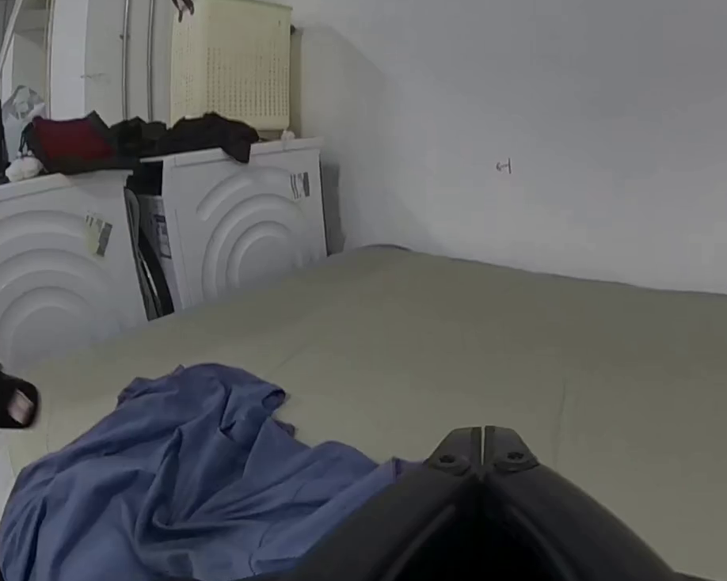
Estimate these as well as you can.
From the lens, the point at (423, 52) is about 1.20 m away.
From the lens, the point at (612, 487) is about 0.39 m away.
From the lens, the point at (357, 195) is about 1.53 m away.
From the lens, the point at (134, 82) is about 1.69 m away.
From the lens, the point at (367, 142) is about 1.44 m away.
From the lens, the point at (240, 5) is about 1.25 m away.
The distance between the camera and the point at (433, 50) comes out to 1.18 m.
